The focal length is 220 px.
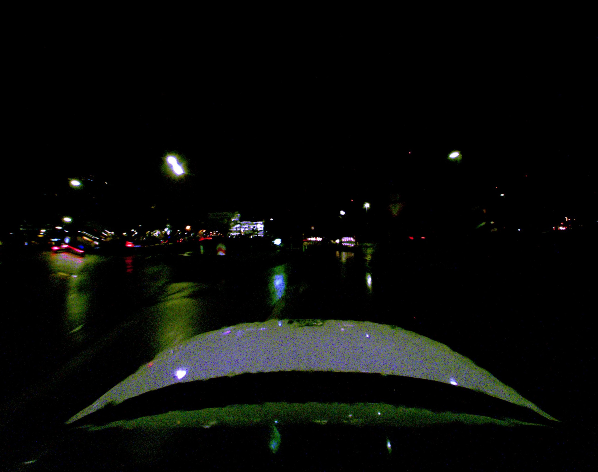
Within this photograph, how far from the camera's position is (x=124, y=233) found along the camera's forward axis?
3725 centimetres

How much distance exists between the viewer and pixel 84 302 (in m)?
5.41

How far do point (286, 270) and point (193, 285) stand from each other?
3866 millimetres

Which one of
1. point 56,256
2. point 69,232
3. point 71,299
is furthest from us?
point 69,232

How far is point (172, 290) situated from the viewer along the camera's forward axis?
6.48 m

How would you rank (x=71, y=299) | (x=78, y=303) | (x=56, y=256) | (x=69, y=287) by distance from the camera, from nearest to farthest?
1. (x=78, y=303)
2. (x=71, y=299)
3. (x=69, y=287)
4. (x=56, y=256)

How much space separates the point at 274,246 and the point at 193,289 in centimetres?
2179

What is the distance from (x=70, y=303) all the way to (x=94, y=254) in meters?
39.8

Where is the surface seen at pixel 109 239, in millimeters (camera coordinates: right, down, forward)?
(-31225, 785, 36102)

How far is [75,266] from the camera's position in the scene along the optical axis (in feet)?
109

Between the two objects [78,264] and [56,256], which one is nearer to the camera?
[56,256]

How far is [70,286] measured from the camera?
23.9 ft

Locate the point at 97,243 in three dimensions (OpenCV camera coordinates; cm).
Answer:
(-3230, 137, 3507)

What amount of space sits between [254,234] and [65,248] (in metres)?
25.0

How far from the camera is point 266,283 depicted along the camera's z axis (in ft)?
23.3

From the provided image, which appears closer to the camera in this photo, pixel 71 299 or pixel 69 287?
pixel 71 299

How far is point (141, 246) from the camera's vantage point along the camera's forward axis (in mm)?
24589

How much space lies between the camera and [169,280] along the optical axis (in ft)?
26.9

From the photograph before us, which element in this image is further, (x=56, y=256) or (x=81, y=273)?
(x=81, y=273)

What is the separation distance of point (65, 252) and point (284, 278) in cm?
3834

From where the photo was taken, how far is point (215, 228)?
1291 centimetres

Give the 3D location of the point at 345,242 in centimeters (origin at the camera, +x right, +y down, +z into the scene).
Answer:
(562, 98, 2984)

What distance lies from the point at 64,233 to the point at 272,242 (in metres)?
30.3
